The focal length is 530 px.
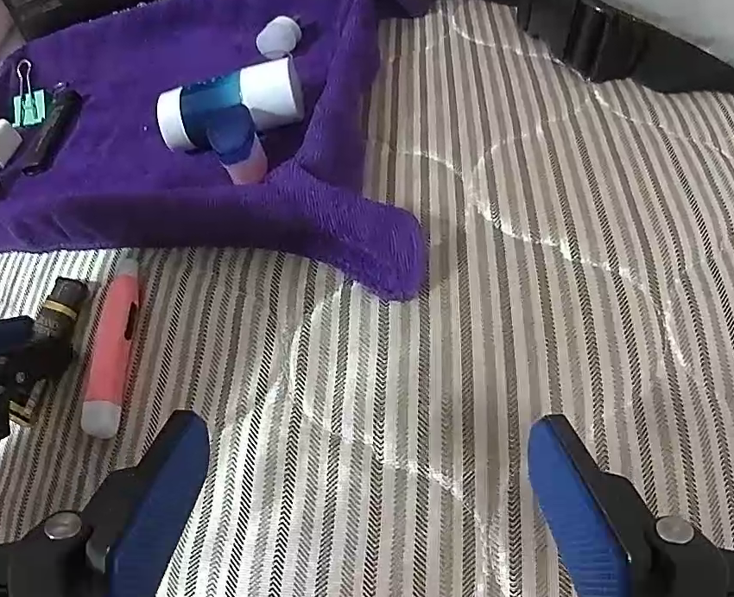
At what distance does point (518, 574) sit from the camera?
0.500 feet

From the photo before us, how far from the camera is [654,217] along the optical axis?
21.2cm

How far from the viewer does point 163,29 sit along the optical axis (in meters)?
0.35

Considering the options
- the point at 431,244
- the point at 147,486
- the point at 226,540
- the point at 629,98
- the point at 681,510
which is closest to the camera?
the point at 147,486

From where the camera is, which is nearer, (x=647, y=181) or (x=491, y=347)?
(x=491, y=347)

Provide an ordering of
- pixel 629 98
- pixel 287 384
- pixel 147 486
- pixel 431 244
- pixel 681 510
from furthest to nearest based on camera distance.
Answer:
pixel 629 98 > pixel 431 244 > pixel 287 384 > pixel 681 510 > pixel 147 486

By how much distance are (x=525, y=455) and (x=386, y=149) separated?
0.16 m

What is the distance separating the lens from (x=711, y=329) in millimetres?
181

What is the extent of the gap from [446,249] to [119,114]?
25.0 cm

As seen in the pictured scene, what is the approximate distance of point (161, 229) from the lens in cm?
23.6

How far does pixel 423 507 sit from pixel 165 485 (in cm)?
10.6

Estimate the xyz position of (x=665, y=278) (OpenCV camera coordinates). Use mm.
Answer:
(124, -8, 197)

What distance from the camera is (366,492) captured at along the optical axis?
0.582 ft

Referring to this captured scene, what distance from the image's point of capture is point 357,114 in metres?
0.25

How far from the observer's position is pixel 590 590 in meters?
0.07

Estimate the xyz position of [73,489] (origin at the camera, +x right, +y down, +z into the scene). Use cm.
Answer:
(-12.7, 8.3, 19.4)

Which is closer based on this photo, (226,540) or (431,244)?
(226,540)

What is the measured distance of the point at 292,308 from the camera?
22.1cm

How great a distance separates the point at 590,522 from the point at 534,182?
184mm

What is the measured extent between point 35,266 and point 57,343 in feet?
0.26

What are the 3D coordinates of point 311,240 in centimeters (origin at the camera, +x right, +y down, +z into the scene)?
(-2.3, -2.4, 21.7)

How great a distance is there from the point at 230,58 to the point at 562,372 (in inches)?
11.37

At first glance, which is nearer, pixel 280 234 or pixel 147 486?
pixel 147 486
